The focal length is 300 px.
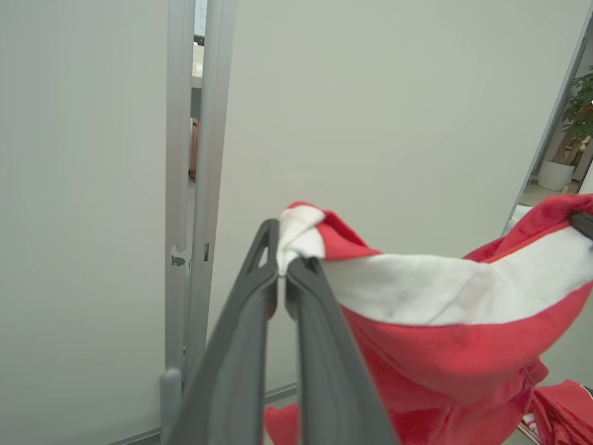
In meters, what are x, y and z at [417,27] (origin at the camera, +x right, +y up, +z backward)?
(0.226, 0.365, -0.561)

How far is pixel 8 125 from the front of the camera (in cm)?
30.9

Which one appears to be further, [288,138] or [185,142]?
[288,138]

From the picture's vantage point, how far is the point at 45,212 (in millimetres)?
361

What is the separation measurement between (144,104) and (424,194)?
0.637m

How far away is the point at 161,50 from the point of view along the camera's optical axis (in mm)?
363

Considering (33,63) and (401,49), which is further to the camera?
(401,49)

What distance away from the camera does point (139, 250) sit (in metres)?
0.446

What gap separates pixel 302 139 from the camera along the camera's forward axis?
519 mm

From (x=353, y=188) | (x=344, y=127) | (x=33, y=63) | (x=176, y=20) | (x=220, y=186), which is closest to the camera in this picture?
(x=33, y=63)

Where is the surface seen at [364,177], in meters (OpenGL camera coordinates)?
(0.139, 0.092, -0.625)

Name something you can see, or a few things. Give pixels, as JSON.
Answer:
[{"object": "shorts", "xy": [432, 346]}]

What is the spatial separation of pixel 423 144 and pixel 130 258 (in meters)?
0.627

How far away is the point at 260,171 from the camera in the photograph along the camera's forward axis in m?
0.498

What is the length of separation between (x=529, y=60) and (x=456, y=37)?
0.299 meters

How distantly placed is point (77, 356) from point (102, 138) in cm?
36.1

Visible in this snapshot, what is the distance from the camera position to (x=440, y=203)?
0.792 metres

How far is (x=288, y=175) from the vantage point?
1.735 ft
